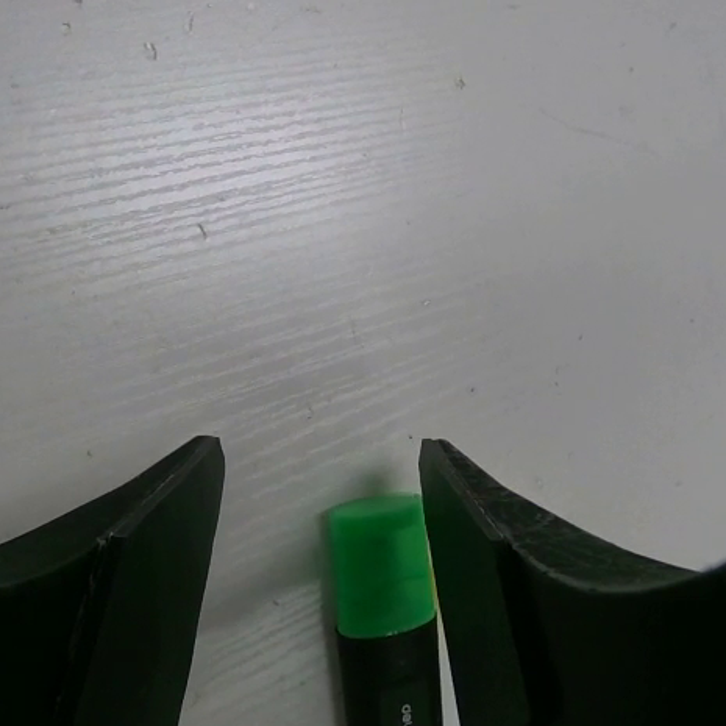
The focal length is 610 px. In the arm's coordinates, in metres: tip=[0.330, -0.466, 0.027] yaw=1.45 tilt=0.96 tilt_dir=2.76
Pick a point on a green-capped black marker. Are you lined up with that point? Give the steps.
Green-capped black marker: at (384, 586)
Going straight down, the gripper lands at: (304, 446)
Offset right in the picture ≈ 0.017 m
Offset up in the picture ≈ -0.035 m
Picture right, in the arm's axes = (cos(yaw), sin(yaw)) = (cos(1.45), sin(1.45)) = (0.121, 0.993)
Picture up, in the arm's axes = (-sin(yaw), cos(yaw)) = (-0.993, 0.121)
Move = offset right × picture right + offset up × picture up = 0.017 × (0.121, 0.993) + (-0.035) × (-0.993, 0.121) = (0.037, 0.013) m
New position = tip + move = (0.330, -0.466) + (0.037, 0.013) = (0.367, -0.453) m
Distance to move = √(0.037² + 0.013²) = 0.039 m
Lined up (within 0.02 m)? 0.039 ≥ 0.02, so no
